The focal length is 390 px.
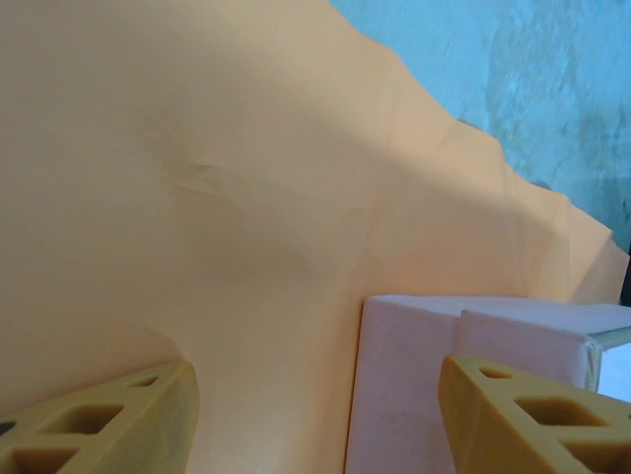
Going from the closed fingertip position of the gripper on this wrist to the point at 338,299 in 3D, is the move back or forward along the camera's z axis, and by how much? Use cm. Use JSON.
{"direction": "forward", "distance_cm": 3.5}

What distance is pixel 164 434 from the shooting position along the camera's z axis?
0.076 metres

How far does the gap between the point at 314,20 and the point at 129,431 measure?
0.117m

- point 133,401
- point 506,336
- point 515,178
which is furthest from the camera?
point 515,178

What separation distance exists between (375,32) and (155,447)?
139 mm

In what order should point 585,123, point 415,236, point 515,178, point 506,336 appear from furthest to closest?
point 585,123 > point 515,178 > point 415,236 > point 506,336

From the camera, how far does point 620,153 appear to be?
1.163ft

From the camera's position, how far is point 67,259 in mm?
79

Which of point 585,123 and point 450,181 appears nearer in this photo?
point 450,181

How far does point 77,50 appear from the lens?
0.078 metres

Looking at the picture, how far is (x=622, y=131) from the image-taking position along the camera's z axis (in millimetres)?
354

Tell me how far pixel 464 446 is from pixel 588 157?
0.299 meters

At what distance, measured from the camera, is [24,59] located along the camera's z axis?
0.073 meters

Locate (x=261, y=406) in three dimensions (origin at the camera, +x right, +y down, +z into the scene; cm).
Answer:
(-1.5, 5.0, 11.2)

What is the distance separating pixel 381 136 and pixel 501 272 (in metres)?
0.115

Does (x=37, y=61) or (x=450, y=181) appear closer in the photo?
(x=37, y=61)

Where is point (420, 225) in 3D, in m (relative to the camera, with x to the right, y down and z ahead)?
(0.044, -0.004, 0.156)

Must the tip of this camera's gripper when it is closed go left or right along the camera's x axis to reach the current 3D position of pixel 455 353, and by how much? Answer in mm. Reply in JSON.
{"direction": "right", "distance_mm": 39}

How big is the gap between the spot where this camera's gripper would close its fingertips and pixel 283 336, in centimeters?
2.4

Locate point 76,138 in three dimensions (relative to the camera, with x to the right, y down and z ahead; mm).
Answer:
(-49, -20, 79)

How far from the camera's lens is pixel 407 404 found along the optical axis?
0.382 ft

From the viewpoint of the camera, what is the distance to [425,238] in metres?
0.159

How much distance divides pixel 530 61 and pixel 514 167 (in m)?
0.065

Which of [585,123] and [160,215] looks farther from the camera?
[585,123]

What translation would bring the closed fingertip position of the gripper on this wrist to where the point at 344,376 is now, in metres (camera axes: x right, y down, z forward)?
(0.011, 0.015, 0.038)

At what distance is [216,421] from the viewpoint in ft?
0.336
